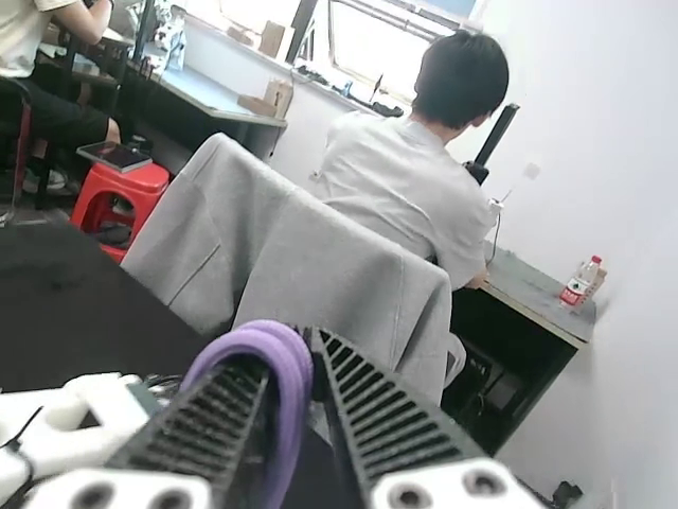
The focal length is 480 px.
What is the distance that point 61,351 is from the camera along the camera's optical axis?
0.53 meters

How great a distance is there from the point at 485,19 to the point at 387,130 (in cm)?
142.9

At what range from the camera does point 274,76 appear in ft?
8.46

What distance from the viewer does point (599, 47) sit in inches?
73.23

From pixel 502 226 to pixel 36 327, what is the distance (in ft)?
6.08

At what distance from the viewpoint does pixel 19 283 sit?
58.2 cm

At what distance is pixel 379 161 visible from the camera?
3.059 feet

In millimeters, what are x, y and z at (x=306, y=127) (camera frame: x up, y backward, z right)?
(676, -2538, -216)

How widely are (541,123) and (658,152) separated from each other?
0.44m

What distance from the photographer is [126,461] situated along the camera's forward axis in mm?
82

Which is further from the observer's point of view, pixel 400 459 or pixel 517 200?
pixel 517 200

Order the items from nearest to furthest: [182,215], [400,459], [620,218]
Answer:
1. [400,459]
2. [182,215]
3. [620,218]

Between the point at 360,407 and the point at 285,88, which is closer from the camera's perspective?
the point at 360,407

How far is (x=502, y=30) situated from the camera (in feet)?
6.66

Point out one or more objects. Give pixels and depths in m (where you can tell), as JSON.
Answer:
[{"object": "window", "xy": [393, 28]}, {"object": "purple strap", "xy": [289, 382], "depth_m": 0.110}, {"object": "wall", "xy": [604, 127], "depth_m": 1.873}]

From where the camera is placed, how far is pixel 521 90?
2.01m

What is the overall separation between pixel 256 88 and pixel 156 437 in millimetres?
2751

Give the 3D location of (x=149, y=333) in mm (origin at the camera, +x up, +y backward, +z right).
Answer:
(-101, -615, -254)
